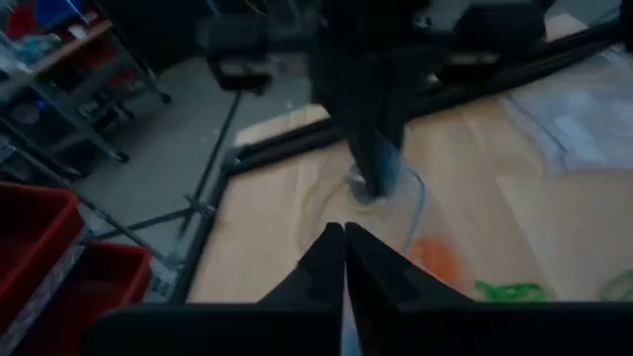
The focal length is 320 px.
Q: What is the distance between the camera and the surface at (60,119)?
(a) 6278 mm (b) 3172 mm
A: b
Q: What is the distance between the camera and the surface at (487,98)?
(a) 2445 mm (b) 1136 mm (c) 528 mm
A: c
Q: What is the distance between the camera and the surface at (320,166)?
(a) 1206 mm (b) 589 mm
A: b
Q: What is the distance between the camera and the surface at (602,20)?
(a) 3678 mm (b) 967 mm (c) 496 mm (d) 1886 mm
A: c
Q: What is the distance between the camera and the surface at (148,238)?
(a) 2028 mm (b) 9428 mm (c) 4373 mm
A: a
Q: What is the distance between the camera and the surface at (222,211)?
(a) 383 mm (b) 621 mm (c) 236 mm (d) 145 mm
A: b
